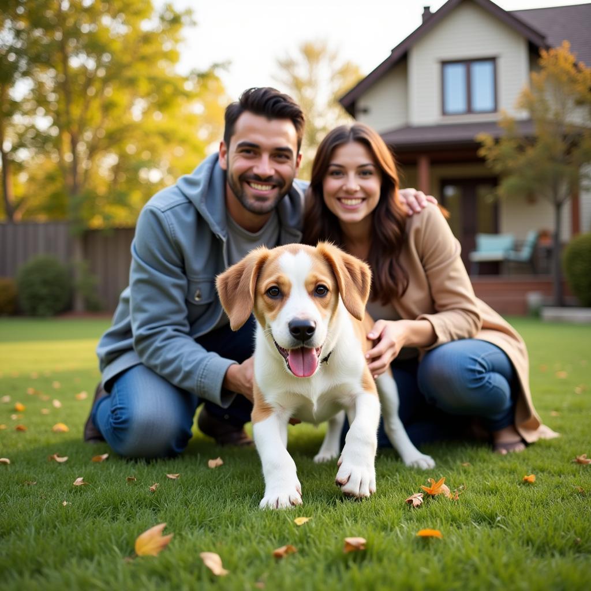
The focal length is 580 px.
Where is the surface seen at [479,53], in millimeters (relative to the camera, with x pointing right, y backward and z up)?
(5468, -17266, 7202)

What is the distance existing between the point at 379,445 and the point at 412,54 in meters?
16.2

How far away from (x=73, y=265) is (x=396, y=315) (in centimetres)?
1791

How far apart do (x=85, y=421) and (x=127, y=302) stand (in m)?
1.35

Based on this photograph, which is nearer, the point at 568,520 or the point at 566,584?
the point at 566,584

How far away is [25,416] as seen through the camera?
511 cm

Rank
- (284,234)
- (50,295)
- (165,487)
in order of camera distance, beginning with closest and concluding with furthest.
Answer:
1. (165,487)
2. (284,234)
3. (50,295)

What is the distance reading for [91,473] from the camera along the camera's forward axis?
10.7 feet

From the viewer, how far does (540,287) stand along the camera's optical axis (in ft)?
53.9

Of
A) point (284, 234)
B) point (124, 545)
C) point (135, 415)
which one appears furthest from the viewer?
point (284, 234)

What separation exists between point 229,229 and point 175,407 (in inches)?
51.5

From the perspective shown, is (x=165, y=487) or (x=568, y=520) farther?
(x=165, y=487)

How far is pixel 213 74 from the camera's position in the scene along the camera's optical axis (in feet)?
73.3

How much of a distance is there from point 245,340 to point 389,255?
1.19 meters

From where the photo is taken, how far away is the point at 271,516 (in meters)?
2.44

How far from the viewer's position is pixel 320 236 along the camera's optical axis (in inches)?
162

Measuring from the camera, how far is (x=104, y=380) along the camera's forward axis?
4.04m

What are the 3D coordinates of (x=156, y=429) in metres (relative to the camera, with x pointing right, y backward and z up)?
(-0.86, -3.59, -0.83)

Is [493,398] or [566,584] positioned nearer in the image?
[566,584]

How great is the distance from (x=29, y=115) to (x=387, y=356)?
22.4 m

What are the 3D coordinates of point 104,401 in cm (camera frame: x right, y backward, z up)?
(-132, -400, -73)

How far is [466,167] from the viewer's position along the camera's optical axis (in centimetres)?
1983

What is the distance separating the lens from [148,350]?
3.80 metres
